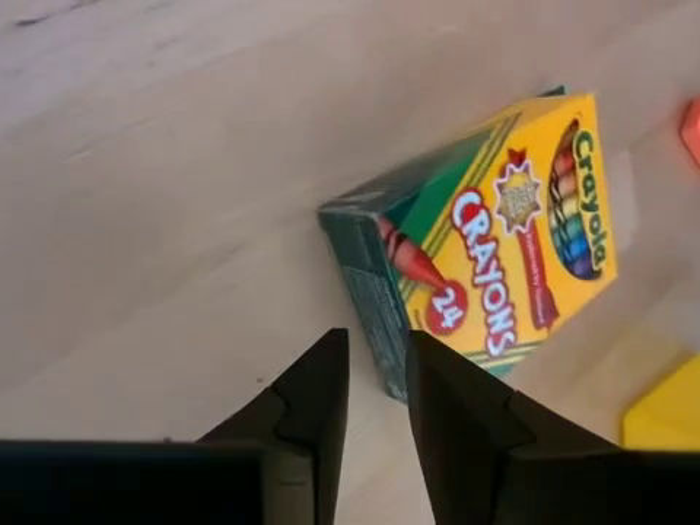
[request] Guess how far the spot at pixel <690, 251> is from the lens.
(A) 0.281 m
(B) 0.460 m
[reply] (A)
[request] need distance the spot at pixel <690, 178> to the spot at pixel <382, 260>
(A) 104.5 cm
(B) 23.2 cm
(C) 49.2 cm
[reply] (B)
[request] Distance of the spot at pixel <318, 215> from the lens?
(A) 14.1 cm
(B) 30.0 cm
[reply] (A)
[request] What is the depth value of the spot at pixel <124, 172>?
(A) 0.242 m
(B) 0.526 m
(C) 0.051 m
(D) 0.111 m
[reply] (D)
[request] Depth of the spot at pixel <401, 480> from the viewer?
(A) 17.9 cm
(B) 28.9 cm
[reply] (A)
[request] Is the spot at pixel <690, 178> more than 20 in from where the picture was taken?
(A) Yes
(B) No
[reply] (B)
